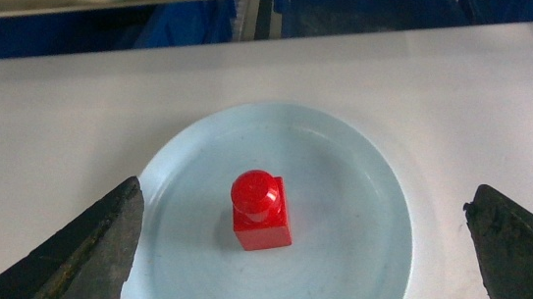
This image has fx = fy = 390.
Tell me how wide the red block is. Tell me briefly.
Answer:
I'd put it at 0.032 m.
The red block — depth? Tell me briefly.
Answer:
Around 0.223 m.
